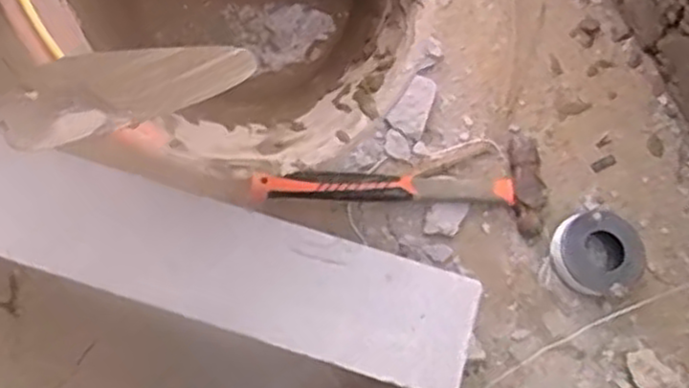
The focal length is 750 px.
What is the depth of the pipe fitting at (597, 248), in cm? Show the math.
Edges: (548, 252), (645, 252)
Actual size ≈ 10.7 cm
Size in pixels = 645 − 548 = 97 px
Depth = focal length × actual size / size in pixels = 750 × 10.7 / 97 = 82.7 cm
